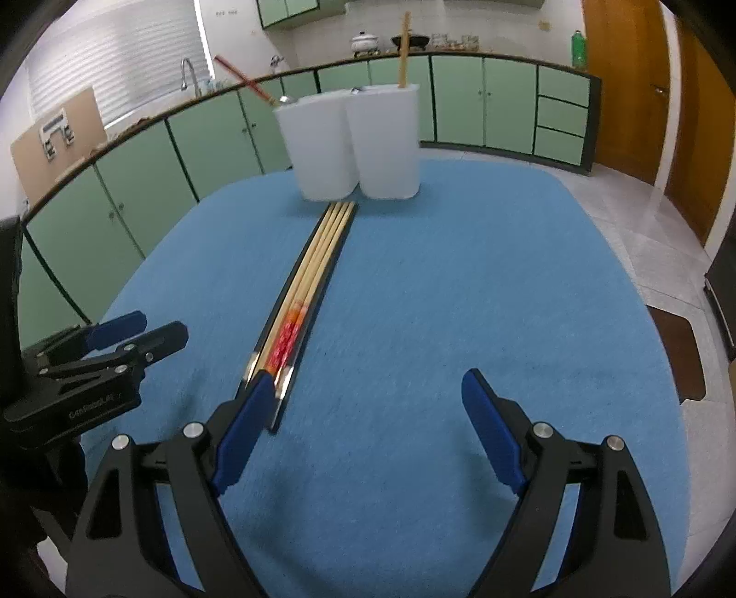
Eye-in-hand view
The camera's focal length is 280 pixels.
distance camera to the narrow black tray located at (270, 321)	0.19 meters.
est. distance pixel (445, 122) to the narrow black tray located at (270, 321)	2.04 meters.
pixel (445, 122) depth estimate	1.65 meters.
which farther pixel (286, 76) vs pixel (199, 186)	Pixel (286, 76).
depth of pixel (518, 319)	0.17 meters.
